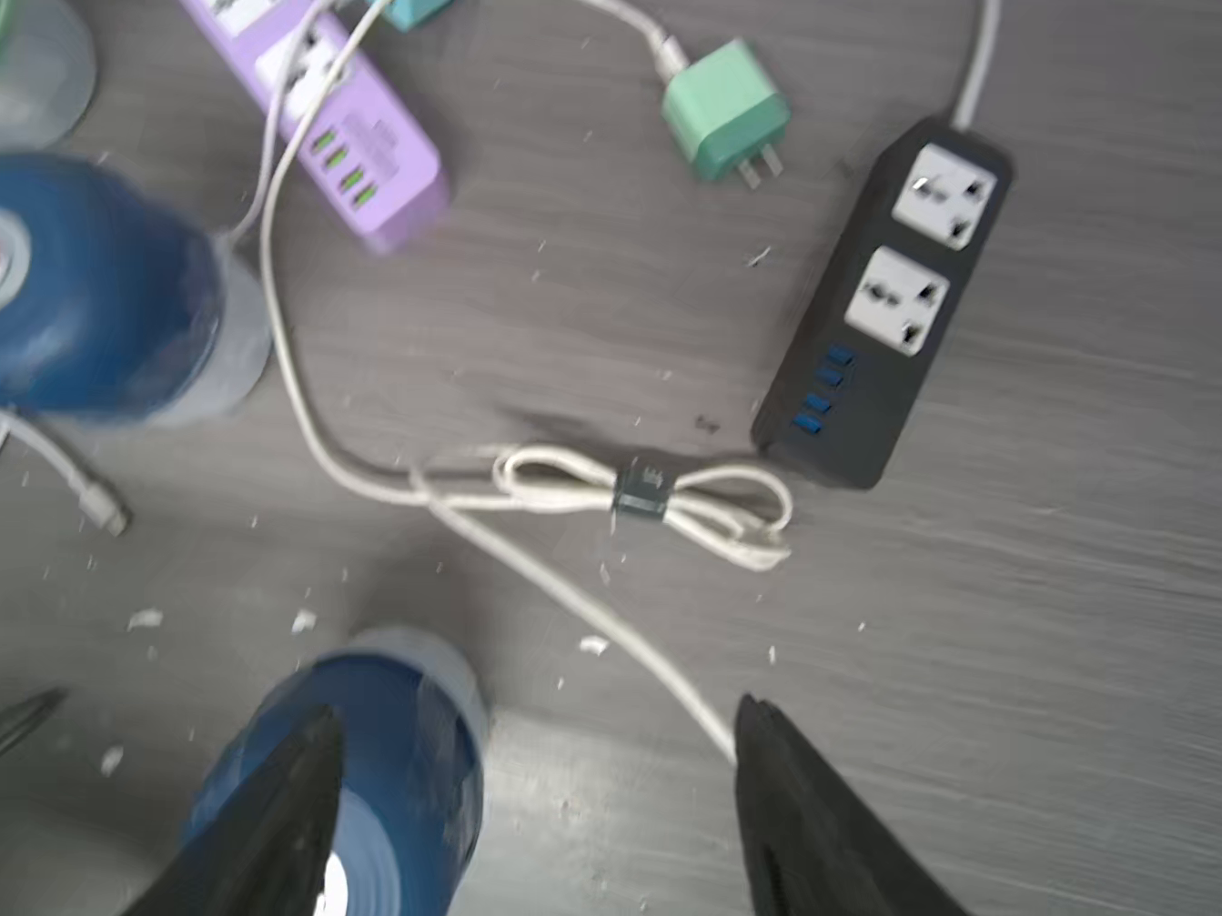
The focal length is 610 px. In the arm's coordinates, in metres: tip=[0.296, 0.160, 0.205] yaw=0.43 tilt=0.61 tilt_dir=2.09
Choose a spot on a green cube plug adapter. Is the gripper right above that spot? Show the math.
Green cube plug adapter: pixel (723, 109)
Spot straight below the gripper: (576, 563)
Offset right in the picture ≈ 0.067 m
Offset up in the picture ≈ 0.192 m
Picture right, in the arm's axes = (cos(yaw), sin(yaw)) = (cos(0.43), sin(0.43)) = (0.909, 0.417)
Picture up, in the arm's axes = (-sin(yaw), cos(yaw)) = (-0.417, 0.909)
Move = offset right × picture right + offset up × picture up = 0.067 × (0.909, 0.417) + 0.192 × (-0.417, 0.909) = (-0.019, 0.202) m
New position = tip + move = (0.296, 0.160) + (-0.019, 0.202) = (0.277, 0.362) m
Distance to move = √((-0.019)² + 0.202²) = 0.203 m
Lined up (within 0.02 m)? 0.203 ≥ 0.02, so no
